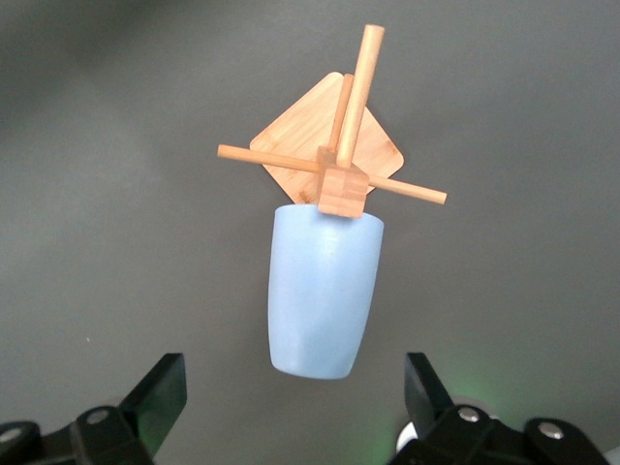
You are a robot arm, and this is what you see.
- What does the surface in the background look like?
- It is a plain, smooth grey surface.
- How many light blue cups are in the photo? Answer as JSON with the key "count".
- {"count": 1}
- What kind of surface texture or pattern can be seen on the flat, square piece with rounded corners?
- It has a natural wood grain.
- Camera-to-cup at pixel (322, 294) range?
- 23.1 cm
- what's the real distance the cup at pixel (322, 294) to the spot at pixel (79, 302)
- 52.8 cm
